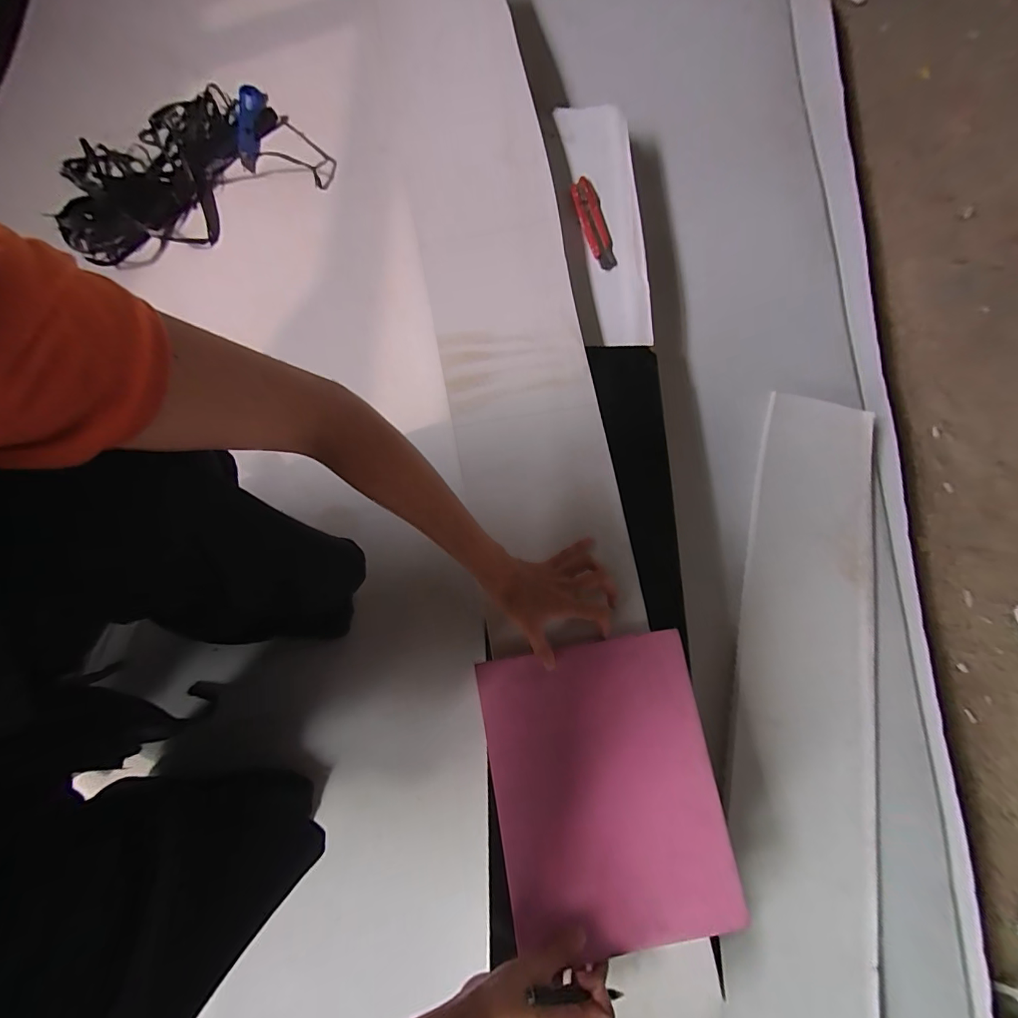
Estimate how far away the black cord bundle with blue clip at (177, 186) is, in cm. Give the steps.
Edge pixels: (61, 236), (303, 133)
Physical size ≈ 39.9 cm
Size in pixels = √((303 - 61)² + (236 - 133)²) = 263 px
Focal length ≈ 430 px
Distance from the camera = focal length · physical size / size in pixels = 430 · 39.9 / 263 = 65.2 cm
